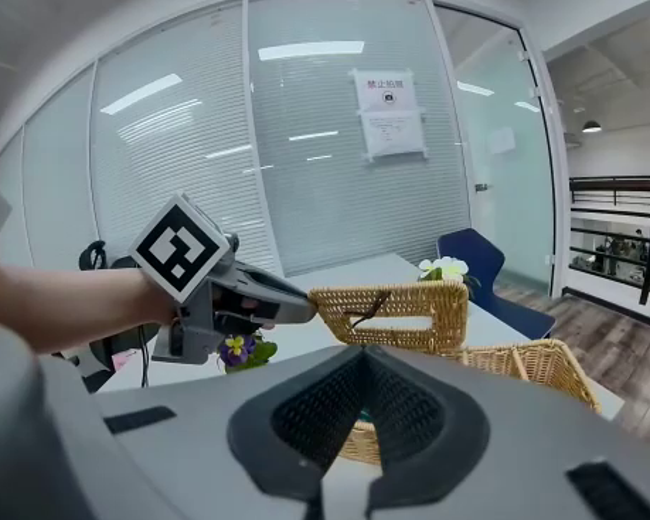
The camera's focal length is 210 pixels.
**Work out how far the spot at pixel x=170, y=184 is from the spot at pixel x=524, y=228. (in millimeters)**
2592mm

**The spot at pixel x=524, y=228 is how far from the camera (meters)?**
1.393m

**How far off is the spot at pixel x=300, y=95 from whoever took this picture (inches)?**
34.7in

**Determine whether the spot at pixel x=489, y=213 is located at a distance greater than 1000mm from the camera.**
Yes

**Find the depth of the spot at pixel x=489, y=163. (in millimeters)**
1536mm

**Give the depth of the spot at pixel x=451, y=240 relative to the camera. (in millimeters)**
914mm

